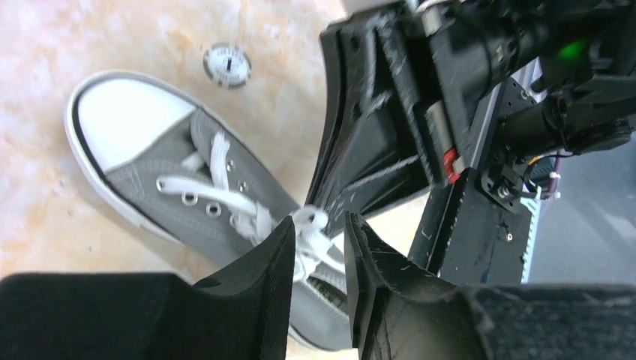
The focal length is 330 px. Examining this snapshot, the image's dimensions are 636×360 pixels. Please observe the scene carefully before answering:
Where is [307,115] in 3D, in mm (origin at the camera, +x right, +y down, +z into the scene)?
(-15, -60, 302)

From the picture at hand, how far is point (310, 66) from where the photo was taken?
317 millimetres

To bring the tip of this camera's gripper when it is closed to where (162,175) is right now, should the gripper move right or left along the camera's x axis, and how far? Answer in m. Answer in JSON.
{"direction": "left", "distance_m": 0.095}

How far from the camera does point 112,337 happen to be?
3.0 cm

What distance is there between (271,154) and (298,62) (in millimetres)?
99

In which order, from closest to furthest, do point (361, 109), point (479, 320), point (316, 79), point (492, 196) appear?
point (479, 320)
point (361, 109)
point (316, 79)
point (492, 196)

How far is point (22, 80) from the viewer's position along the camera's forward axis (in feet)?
0.682

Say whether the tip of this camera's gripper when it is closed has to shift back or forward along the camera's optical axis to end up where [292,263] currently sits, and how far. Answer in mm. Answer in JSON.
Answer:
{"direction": "back", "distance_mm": 23}

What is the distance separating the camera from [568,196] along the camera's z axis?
1.544 feet

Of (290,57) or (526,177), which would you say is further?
(526,177)

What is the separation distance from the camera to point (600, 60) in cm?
19.4

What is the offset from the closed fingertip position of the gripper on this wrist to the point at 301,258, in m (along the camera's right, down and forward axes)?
(-0.013, 0.027, 0.043)

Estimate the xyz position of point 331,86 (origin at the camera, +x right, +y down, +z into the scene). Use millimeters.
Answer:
(4, -55, 190)

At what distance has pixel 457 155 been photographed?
18.0cm

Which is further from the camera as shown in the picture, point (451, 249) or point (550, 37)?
point (451, 249)

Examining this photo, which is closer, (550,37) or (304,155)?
(550,37)

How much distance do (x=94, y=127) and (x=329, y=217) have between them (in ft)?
0.476

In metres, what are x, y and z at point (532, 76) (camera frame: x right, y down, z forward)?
(0.321, -0.159, 0.492)

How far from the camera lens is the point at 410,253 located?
0.335m

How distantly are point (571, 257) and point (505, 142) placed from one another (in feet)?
0.624

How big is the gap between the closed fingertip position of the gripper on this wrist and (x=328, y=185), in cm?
3.4

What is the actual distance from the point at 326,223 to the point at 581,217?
0.476 meters

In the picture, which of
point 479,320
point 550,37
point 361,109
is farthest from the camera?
point 550,37

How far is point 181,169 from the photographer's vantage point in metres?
0.194

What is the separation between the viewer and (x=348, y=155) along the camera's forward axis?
0.179 metres

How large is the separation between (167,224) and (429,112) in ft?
0.534

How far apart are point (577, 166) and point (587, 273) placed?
164 mm
